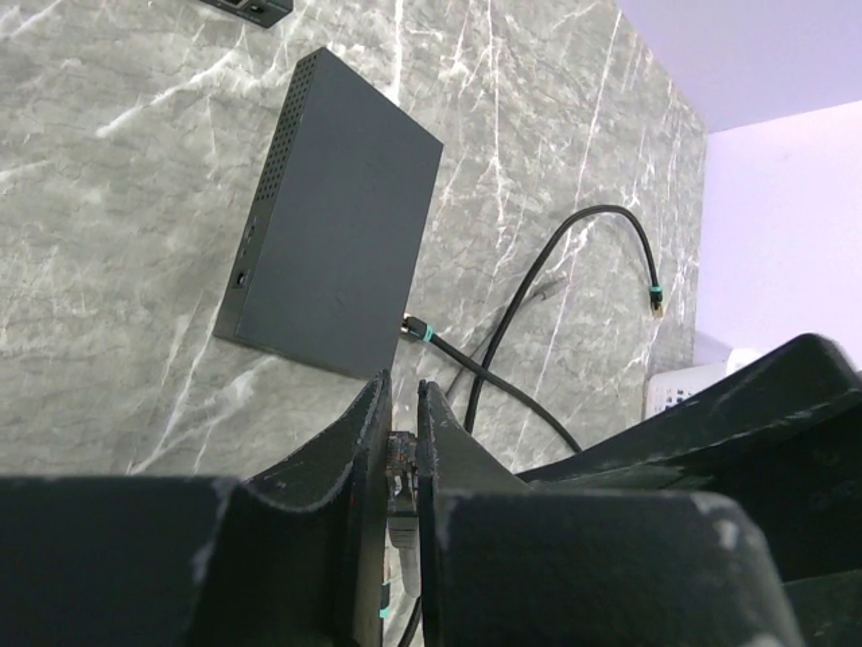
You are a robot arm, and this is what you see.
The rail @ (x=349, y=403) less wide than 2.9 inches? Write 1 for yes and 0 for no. I'd need a view that shows the rail, and this one doesn't.
